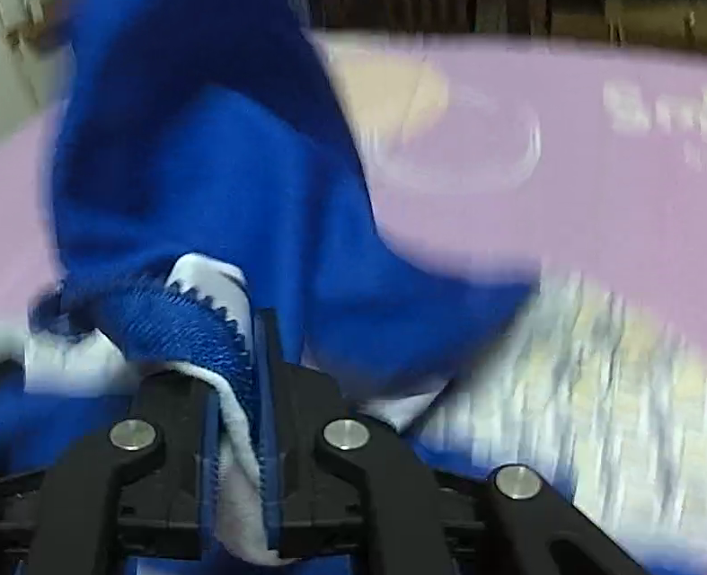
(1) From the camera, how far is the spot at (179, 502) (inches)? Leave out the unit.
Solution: 3
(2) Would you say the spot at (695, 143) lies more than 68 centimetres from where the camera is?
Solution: No.
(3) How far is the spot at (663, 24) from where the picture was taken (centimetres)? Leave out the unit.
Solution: 94
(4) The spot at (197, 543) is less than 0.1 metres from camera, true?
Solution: Yes.
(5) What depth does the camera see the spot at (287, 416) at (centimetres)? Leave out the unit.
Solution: 9
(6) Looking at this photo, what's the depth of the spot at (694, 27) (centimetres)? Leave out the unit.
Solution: 92
